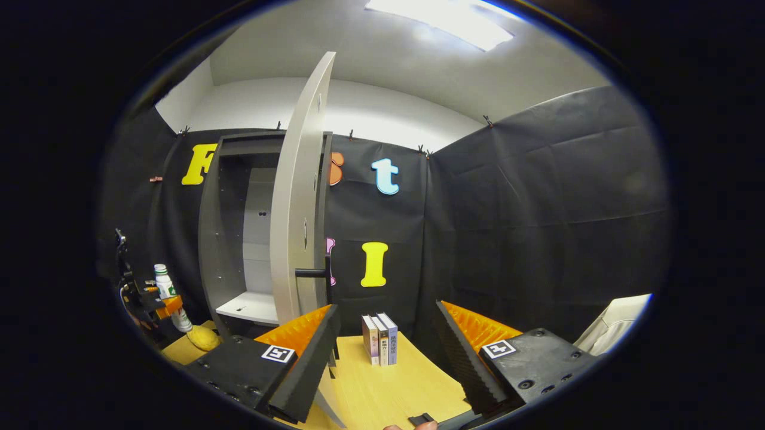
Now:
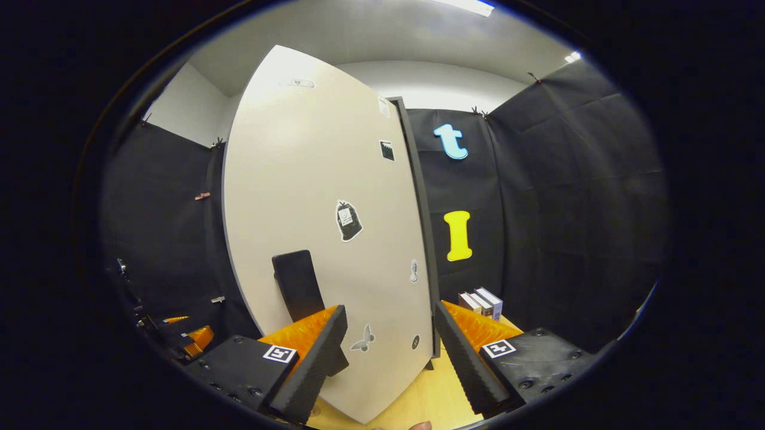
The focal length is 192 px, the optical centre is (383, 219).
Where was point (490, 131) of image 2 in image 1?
[428, 171]
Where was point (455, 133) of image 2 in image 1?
[392, 169]
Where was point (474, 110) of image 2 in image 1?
[420, 148]
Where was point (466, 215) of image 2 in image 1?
[384, 247]
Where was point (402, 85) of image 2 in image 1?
[361, 115]
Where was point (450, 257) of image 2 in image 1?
[364, 283]
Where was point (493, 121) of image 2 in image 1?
[434, 161]
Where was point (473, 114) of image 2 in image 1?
[417, 152]
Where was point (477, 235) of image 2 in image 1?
[395, 266]
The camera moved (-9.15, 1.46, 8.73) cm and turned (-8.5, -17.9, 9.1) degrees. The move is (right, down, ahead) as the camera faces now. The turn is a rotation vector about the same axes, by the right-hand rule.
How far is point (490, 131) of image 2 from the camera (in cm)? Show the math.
Same point in image 1: (428, 171)
Lens distortion: too large to triangulate
Estimated depth ≈ 109.4 cm
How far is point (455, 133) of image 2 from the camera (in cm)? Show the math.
Same point in image 1: (392, 169)
Lens distortion: too large to triangulate
Estimated depth ≈ 106.9 cm
